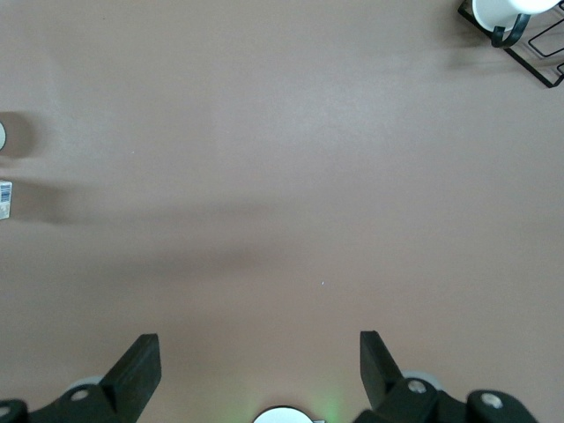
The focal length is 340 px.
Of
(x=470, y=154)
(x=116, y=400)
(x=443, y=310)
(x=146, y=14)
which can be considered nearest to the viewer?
(x=116, y=400)

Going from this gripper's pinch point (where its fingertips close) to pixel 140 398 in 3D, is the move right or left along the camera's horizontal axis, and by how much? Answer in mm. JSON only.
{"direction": "left", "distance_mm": 44}

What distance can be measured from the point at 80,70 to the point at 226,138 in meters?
0.286

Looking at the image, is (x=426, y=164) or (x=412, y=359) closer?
(x=426, y=164)

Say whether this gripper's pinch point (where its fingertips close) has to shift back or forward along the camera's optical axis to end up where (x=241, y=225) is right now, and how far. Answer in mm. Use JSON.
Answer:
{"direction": "forward", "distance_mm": 501}

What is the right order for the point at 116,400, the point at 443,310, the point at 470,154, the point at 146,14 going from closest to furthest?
the point at 116,400 < the point at 146,14 < the point at 470,154 < the point at 443,310

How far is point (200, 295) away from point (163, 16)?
52.5cm

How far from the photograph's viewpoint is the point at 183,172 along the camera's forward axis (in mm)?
645

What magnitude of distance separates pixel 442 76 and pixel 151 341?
2.150ft

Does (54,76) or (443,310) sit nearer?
(54,76)

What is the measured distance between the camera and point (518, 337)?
71.1 centimetres

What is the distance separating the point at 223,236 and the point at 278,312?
0.194m

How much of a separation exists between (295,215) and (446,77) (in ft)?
1.220

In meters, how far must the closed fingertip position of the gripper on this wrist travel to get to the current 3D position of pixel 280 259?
0.515

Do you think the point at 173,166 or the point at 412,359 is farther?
the point at 412,359

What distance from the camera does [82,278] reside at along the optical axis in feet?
2.249

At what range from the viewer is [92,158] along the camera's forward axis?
2.098ft

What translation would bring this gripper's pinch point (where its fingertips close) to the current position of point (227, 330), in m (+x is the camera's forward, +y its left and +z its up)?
(0.544, 0.106, -0.186)

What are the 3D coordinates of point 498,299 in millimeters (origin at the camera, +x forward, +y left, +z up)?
(695, -440, -178)

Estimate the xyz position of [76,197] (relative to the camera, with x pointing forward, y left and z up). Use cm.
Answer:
(65.4, 40.2, 2.9)

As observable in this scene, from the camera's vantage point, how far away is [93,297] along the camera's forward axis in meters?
0.693

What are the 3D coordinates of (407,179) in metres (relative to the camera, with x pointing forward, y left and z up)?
(0.649, -0.235, 0.064)

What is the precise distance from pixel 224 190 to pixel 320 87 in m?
0.260

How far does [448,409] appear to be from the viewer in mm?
100

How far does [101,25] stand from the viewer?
1.951 feet

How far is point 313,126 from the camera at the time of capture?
0.629 meters

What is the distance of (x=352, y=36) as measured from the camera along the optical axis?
599 mm
